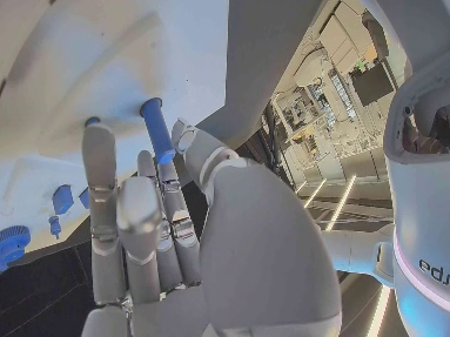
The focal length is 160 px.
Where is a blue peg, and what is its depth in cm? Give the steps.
Pixel: (156, 128)
Edge pixels: (149, 100), (165, 163)
Size in pixels = √((165 - 149)² + (163 - 100)²) = 65 px
Real size ≈ 4.7 cm
Distance from the camera = focal length × real size / size in pixels = 160 × 4.7 / 65 = 11.6 cm
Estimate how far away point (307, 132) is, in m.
2.64
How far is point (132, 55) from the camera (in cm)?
7.9
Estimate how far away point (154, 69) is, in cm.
10.1
